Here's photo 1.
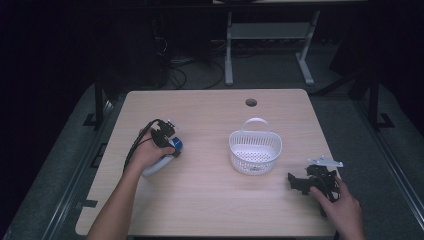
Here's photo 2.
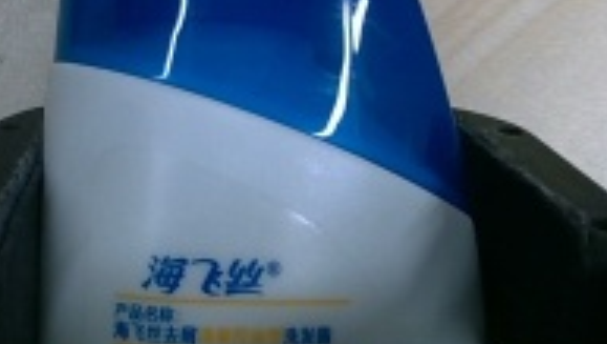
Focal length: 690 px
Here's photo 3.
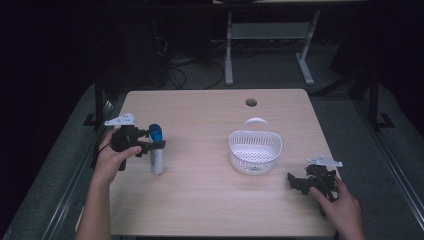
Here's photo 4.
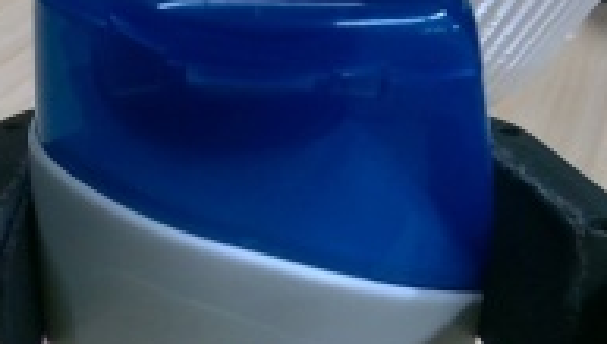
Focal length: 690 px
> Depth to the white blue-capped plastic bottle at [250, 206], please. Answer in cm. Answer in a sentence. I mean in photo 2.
The distance between the lens and the white blue-capped plastic bottle at [250, 206] is 6.5 centimeters.
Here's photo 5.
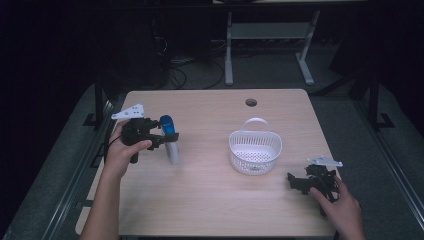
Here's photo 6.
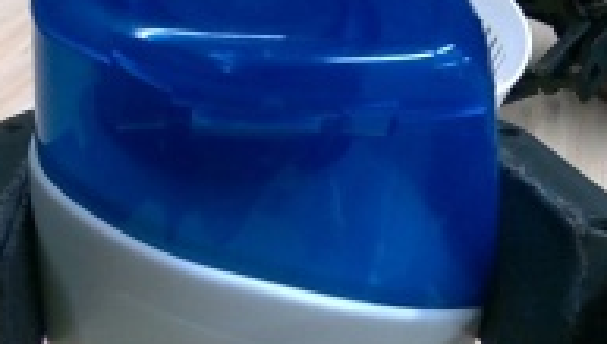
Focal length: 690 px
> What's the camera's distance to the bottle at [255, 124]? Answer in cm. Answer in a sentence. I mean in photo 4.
The bottle at [255, 124] sits 6.6 centimeters from the camera.
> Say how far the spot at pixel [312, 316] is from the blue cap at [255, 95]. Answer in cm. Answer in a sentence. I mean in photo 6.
The real-world distance between the spot at pixel [312, 316] and the blue cap at [255, 95] is approximately 2.4 centimeters.
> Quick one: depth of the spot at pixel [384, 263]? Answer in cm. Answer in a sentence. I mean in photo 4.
Measured from the camera, the spot at pixel [384, 263] is 7.6 centimeters away.
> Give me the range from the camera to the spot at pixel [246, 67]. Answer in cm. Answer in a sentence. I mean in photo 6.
In camera coordinates, the spot at pixel [246, 67] has a depth of 6.3 centimeters.
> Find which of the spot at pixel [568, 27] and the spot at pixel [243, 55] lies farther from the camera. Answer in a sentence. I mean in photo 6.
Of the spot at pixel [568, 27] and the spot at pixel [243, 55], the camera is farther from the spot at pixel [568, 27].
